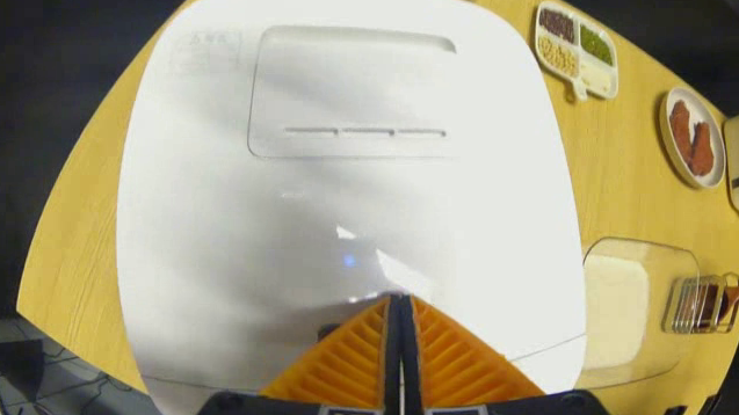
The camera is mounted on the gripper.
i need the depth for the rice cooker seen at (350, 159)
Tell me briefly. Roughly 0.15 metres from the viewpoint.
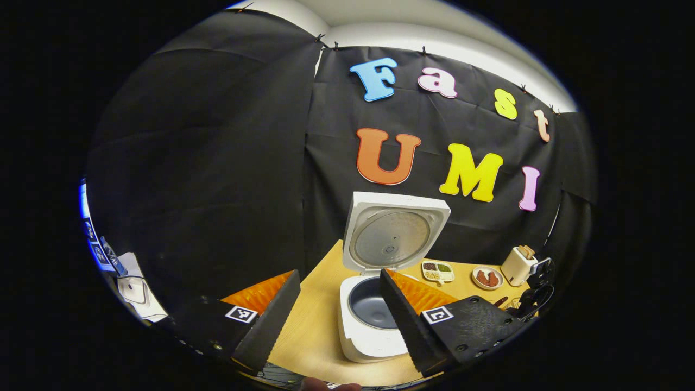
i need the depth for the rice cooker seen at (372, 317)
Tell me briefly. Roughly 0.34 metres from the viewpoint.
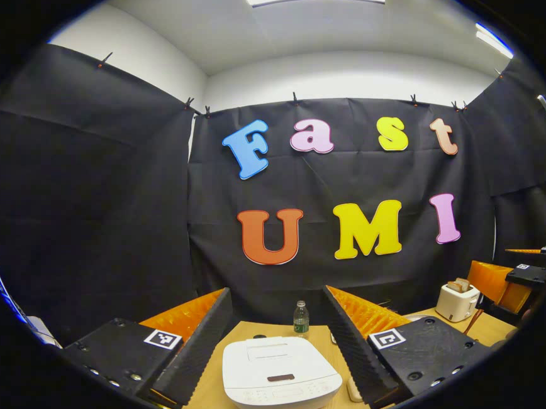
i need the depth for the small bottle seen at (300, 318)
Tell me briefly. Roughly 0.58 metres from the viewpoint.
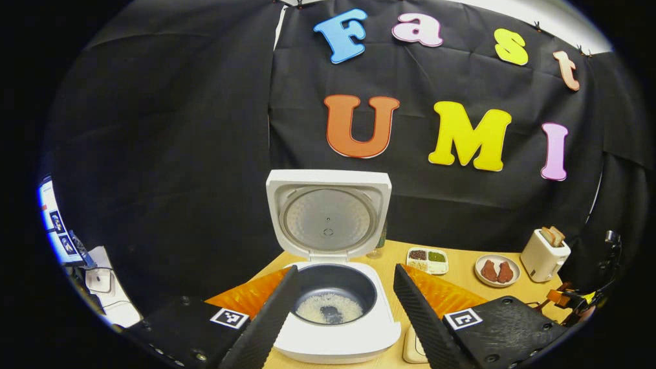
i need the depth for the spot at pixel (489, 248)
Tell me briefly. Roughly 0.70 metres from the viewpoint.
